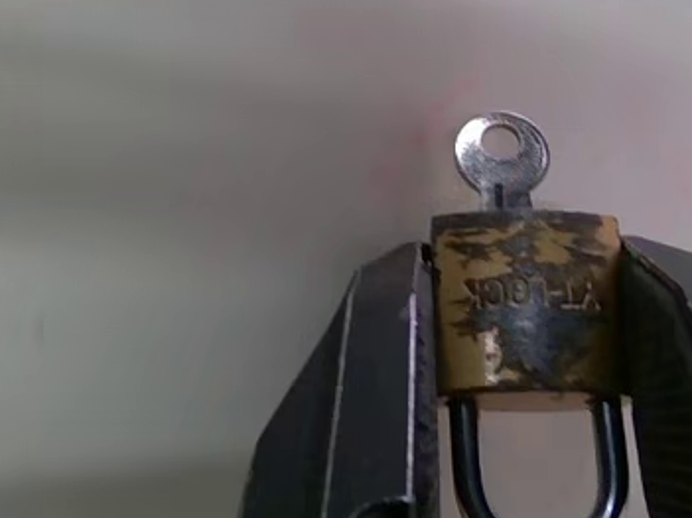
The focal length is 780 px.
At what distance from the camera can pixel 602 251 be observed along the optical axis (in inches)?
3.55

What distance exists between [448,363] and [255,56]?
0.053 metres

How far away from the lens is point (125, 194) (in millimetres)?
103

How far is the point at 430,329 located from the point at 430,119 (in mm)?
45

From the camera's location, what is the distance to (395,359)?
71 millimetres

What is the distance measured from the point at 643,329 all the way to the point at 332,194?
0.049 m

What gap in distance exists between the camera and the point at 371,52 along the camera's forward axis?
4.59 inches

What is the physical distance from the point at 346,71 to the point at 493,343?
0.050m

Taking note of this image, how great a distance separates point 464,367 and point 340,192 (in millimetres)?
37

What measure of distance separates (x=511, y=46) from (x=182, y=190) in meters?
0.059

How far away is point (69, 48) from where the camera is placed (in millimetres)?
104

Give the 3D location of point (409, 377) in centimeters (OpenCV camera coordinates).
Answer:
(0.6, 1.0, 6.9)

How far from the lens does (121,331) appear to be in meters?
0.099

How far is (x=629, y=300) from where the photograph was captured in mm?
85

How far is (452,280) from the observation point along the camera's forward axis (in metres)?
0.091

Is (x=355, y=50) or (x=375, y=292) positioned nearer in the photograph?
(x=375, y=292)

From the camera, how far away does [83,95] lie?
103 millimetres

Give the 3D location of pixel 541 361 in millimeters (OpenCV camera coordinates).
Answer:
(22, 11, 85)

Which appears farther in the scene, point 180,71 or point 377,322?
point 180,71

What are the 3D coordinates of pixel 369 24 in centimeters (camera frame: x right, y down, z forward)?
(0.4, -3.6, 11.7)

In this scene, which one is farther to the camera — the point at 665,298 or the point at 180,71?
the point at 180,71
